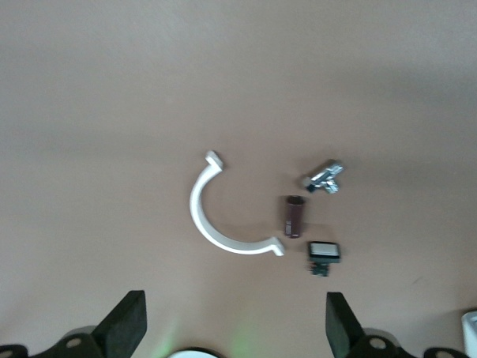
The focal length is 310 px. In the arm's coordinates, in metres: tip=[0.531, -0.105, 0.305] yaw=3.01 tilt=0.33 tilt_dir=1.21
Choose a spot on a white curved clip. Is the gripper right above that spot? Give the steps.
White curved clip: pixel (272, 244)
Going straight down, the gripper lands at: (263, 150)
Offset right in the image ~ 0.014 m
Offset up in the image ~ -0.154 m
Image right, in the arm's axes = (cos(yaw), sin(yaw)) = (cos(3.01), sin(3.01)) = (-0.991, 0.131)
Image up, in the arm's axes = (-sin(yaw), cos(yaw)) = (-0.131, -0.991)
Move = offset right * image right + offset up * image up = 0.014 * (-0.991, 0.131) + (-0.154) * (-0.131, -0.991) = (0.006, 0.154) m
New position = tip + move = (0.531, -0.105) + (0.006, 0.154) = (0.537, 0.049) m
Length of the move = sqrt(0.006**2 + 0.154**2) = 0.154 m
Lined up (within 0.02 m)? 0.154 >= 0.02, so no
